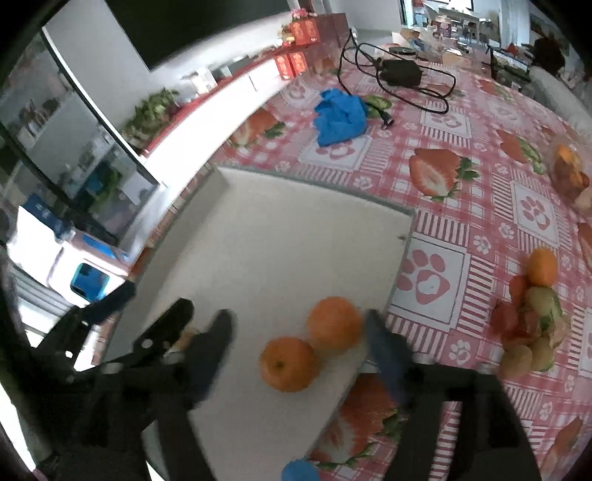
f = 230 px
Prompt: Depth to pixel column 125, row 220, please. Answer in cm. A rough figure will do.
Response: About 114 centimetres

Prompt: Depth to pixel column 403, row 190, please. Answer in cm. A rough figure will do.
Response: About 20 centimetres

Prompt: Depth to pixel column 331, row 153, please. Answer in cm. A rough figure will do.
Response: About 24 centimetres

